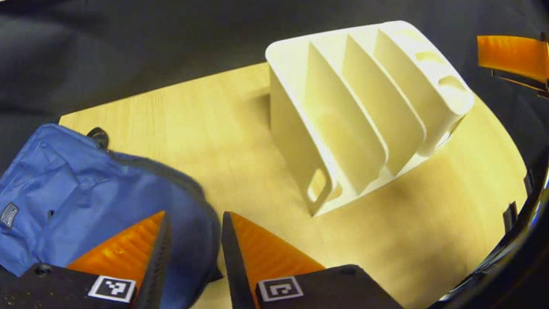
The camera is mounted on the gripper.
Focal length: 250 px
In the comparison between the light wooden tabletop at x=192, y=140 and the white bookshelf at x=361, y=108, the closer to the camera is the white bookshelf.
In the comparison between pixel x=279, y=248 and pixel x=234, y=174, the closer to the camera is pixel x=279, y=248.
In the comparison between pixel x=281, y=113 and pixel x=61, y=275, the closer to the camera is pixel x=61, y=275.
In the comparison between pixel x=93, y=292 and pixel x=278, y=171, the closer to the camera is pixel x=93, y=292.
